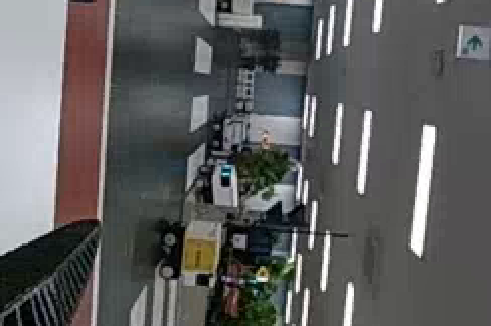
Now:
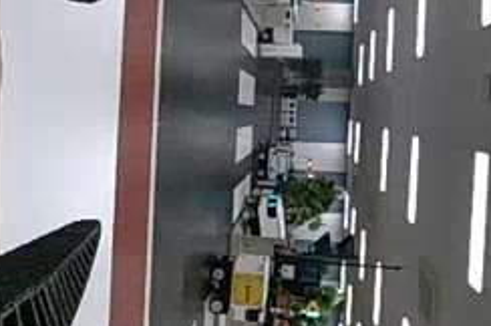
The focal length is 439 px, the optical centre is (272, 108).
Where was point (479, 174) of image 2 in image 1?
[426, 146]
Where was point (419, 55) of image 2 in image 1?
[376, 30]
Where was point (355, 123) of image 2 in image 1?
[311, 97]
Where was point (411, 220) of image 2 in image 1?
[361, 192]
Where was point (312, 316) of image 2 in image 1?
[262, 281]
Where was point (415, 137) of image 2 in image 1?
[368, 111]
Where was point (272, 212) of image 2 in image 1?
[226, 181]
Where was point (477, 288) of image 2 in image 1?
[418, 253]
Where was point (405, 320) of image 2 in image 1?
[350, 285]
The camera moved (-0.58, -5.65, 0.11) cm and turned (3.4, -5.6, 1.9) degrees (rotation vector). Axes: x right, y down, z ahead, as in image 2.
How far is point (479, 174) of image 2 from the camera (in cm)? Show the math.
Same point in image 1: (426, 146)
Lens distortion: small
With the camera's turn undone = (426, 146) rotated by (-3.4, 5.6, -1.9) degrees = (479, 168)
Parallax in y = 168 - 174 = -6 px, too small to triangulate
Depth ≈ 401.4 cm
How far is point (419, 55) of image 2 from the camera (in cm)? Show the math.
Same point in image 1: (376, 30)
Lens distortion: small
With the camera's turn undone = (376, 30) rotated by (-3.4, 5.6, -1.9) degrees = (419, 51)
Parallax in y = 51 - 55 = -4 px, too small to triangulate
Depth ≈ 653.5 cm
